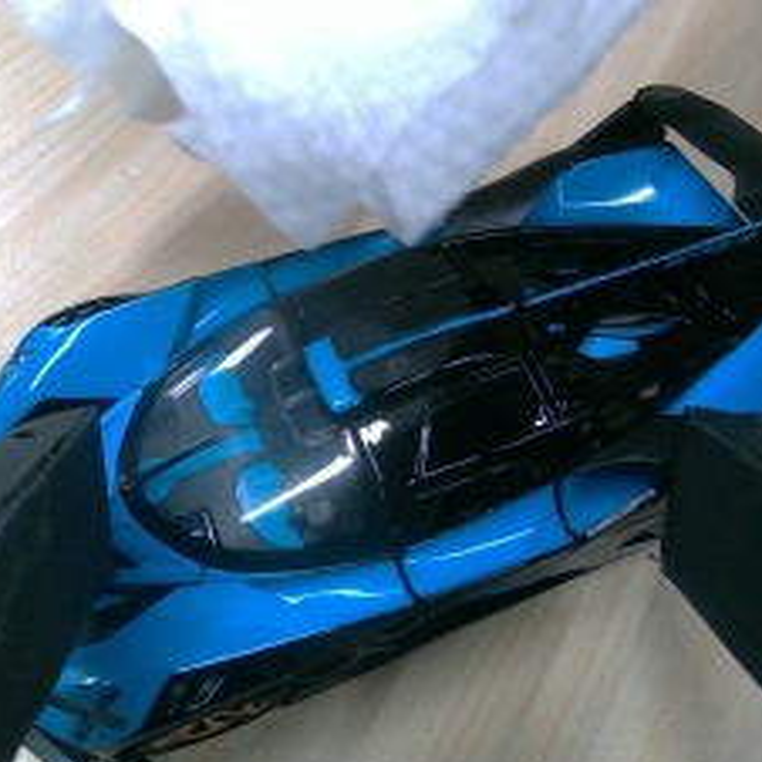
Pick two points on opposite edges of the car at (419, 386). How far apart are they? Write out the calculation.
Physical size ≈ 5.5 cm
Edge pixels: (353, 237), (514, 601)
Apparent size = √((514 - 353)² + (601 - 237)²) = 398 px
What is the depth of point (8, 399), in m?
0.10
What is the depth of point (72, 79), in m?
0.18
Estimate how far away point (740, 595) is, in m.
0.08
